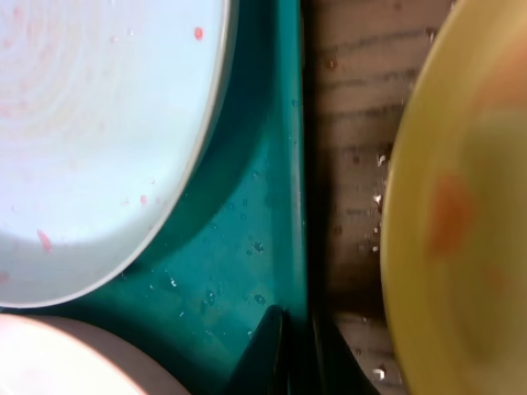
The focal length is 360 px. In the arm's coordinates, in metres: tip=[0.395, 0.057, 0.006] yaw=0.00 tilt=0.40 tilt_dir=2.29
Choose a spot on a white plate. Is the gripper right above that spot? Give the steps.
White plate: at (88, 77)
Going straight down, the gripper lands at: (295, 326)
Error right in the image ~ -0.069 m
Error up in the image ~ 0.069 m
Image right, in the arm's axes = (cos(yaw), sin(yaw)) = (cos(0.00), sin(0.00)) = (1.000, 0.000)
Image up, in the arm's axes = (-sin(yaw), cos(yaw)) = (0.000, 1.000)
Move = error right * image right + error up * image up = -0.069 * (1.000, 0.000) + 0.069 * (0.000, 1.000) = (-0.069, 0.069) m
Goal = tip + move = (0.395, 0.057) + (-0.069, 0.069) = (0.326, 0.126) m
Length of the move = sqrt((-0.069)**2 + 0.069**2) = 0.098 m
Lined up (within 0.02 m)? 0.098 >= 0.02, so no
